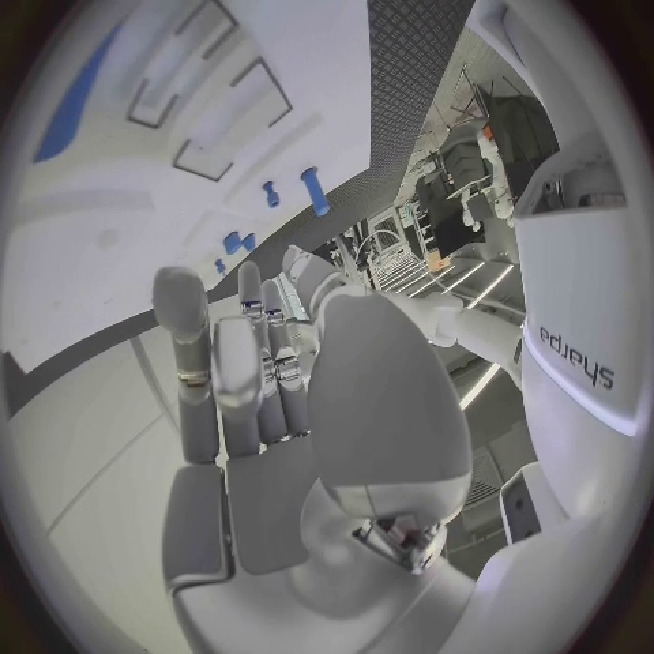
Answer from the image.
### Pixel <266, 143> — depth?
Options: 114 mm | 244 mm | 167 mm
114 mm

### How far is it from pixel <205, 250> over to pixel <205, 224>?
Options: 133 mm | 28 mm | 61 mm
61 mm

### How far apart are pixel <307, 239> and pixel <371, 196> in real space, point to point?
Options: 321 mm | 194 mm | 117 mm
194 mm

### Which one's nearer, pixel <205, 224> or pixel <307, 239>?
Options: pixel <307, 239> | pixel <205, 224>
pixel <205, 224>

